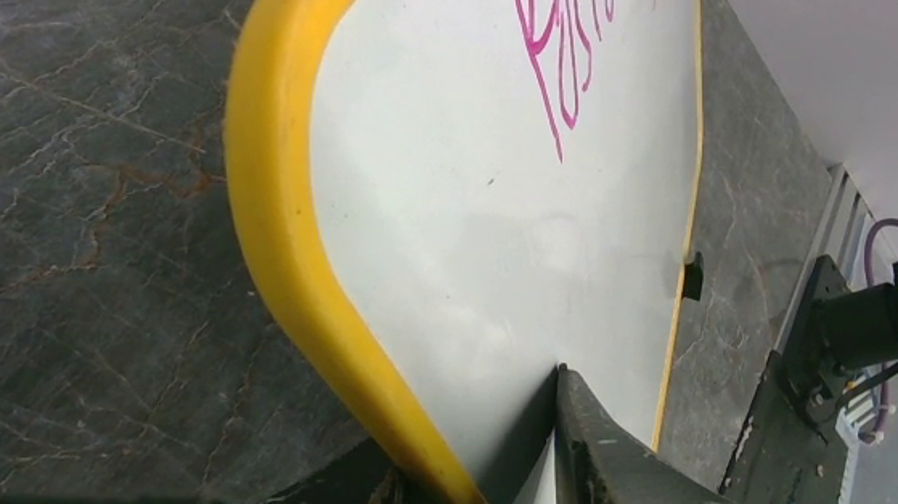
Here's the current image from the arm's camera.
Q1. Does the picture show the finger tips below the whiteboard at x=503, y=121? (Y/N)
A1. Y

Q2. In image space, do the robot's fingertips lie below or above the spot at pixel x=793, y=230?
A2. below

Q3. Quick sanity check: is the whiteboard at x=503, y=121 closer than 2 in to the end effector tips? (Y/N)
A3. N

